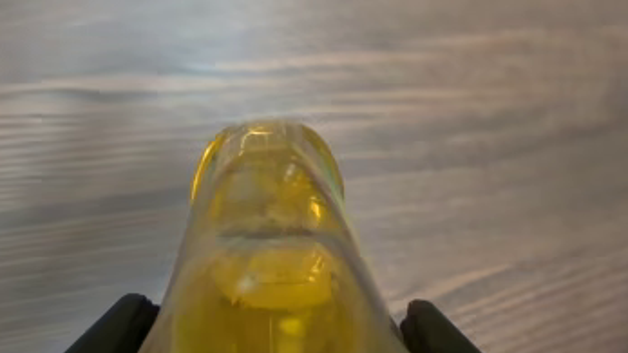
> Depth estimate for the spot at (x=64, y=328), please.
roughly 346 millimetres
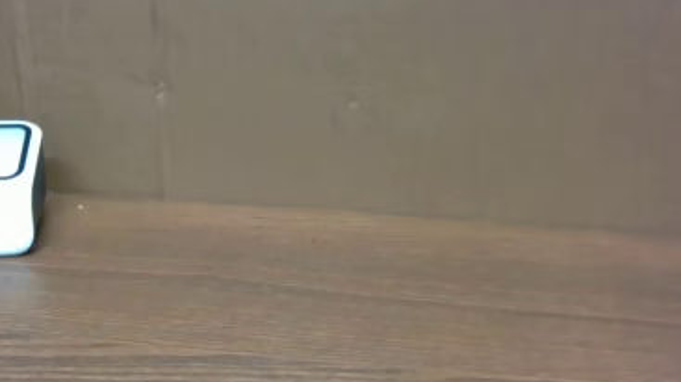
> Depth estimate for the spot at (x=466, y=26), please.
roughly 572 millimetres
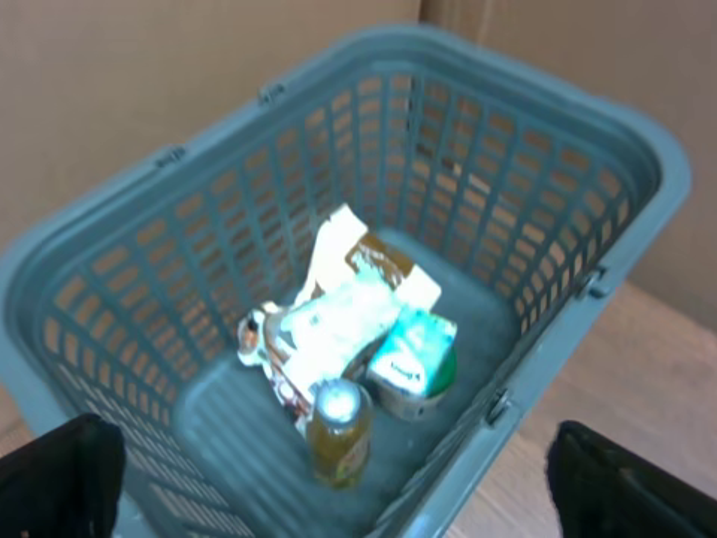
> Depth estimate for the spot at (x=416, y=76), please.
roughly 464 millimetres
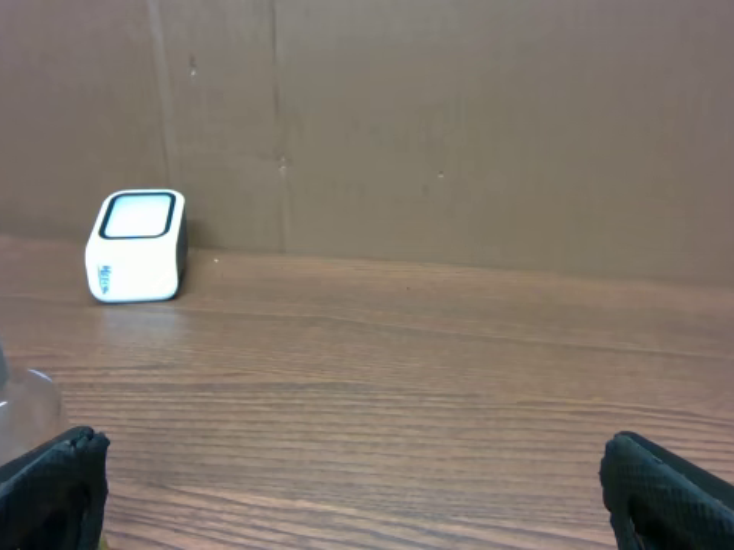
> Depth estimate for the spot at (x=236, y=298), please.
roughly 535 millimetres
